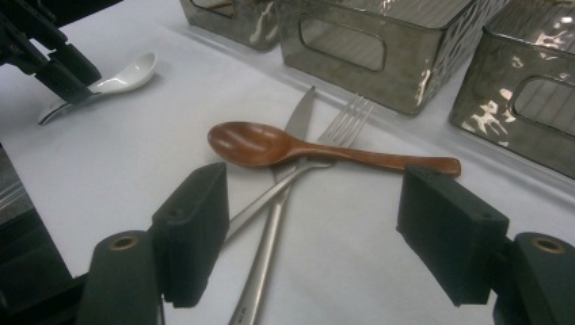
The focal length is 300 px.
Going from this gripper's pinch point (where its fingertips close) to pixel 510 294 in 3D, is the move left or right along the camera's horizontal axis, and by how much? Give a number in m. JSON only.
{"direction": "right", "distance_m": 0.038}

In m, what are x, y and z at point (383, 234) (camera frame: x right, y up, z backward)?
(0.060, -0.045, -0.185)

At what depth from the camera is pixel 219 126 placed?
228 mm

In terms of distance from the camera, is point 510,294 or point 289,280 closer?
point 510,294

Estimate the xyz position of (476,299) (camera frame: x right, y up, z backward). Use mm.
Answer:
(47, -34, -72)

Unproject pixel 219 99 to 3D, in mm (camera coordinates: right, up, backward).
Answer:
(-66, 62, -287)

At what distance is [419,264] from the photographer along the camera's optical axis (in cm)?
17.1

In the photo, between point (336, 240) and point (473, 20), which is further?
point (473, 20)

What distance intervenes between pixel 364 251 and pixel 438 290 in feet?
0.144

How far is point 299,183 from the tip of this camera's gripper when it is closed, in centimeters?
10.4

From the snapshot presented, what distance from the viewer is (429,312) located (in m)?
0.155

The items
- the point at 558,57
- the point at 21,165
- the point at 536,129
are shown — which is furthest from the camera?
the point at 21,165

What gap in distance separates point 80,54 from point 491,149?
381 mm

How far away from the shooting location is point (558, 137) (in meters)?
0.181

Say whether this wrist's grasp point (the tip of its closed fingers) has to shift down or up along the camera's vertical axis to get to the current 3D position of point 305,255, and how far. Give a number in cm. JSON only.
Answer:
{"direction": "down", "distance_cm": 5.1}

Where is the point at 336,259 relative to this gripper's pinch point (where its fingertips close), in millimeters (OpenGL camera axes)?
(21, -52, -66)

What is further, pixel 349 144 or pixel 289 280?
pixel 349 144

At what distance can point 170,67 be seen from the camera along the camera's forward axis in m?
0.334

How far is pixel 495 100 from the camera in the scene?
19.4cm

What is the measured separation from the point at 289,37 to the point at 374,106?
0.103 m

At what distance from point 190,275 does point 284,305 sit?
0.367ft

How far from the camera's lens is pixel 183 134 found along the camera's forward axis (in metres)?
0.262

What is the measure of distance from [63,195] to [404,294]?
0.258 metres

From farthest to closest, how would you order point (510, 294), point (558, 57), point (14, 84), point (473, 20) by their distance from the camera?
point (14, 84), point (473, 20), point (558, 57), point (510, 294)

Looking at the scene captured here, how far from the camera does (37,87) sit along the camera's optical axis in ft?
1.100

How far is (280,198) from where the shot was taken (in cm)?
20.6

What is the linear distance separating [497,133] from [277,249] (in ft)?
0.571
